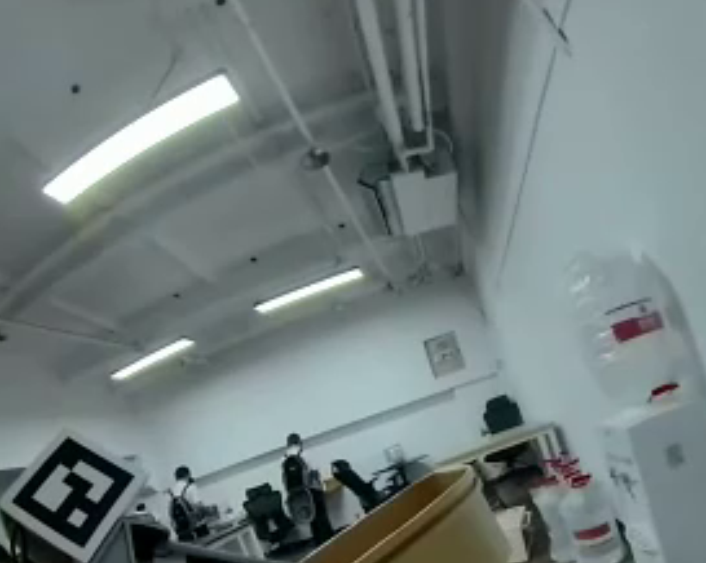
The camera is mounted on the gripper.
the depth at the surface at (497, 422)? Roughly 4.96 m.
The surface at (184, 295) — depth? It's about 5.63 m away.
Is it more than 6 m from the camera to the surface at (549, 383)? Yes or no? no
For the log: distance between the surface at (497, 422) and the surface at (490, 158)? 3.67 m
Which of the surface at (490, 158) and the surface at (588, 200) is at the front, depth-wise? the surface at (588, 200)
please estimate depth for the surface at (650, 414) 0.85 m or so.
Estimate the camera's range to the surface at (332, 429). That's 5.55 m.
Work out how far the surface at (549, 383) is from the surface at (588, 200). My estimate is 1.88 m.
